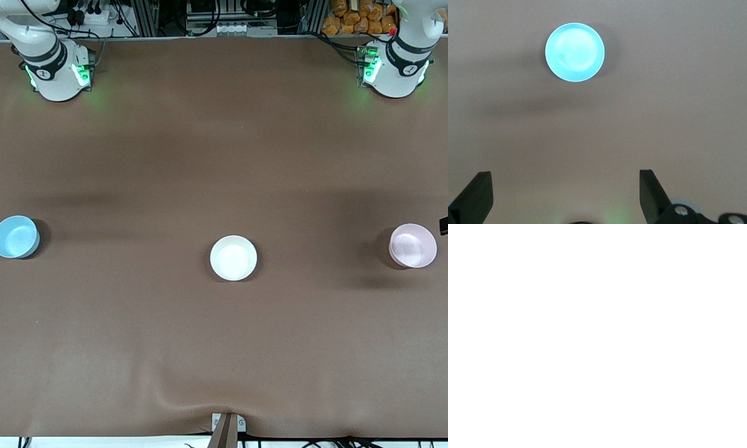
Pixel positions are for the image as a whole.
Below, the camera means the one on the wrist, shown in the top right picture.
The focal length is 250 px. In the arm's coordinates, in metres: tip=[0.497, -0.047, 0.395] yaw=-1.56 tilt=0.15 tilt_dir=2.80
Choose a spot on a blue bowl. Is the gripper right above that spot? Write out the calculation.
Blue bowl: pixel (575, 53)
Spot straight below the gripper: (585, 63)
Error right in the image ~ -0.022 m
Error up in the image ~ 0.022 m
Image right, in the arm's axes = (cos(yaw), sin(yaw)) = (cos(-1.56), sin(-1.56)) = (0.011, -1.000)
Image up, in the arm's axes = (-sin(yaw), cos(yaw)) = (1.000, 0.011)
Move = error right * image right + error up * image up = -0.022 * (0.011, -1.000) + 0.022 * (1.000, 0.011) = (0.022, 0.022) m
New position = tip + move = (0.497, -0.047) + (0.022, 0.022) = (0.519, -0.025) m
Length of the move = sqrt(0.022**2 + 0.022**2) = 0.031 m
Lined up (within 0.02 m)? 0.031 >= 0.02, so no
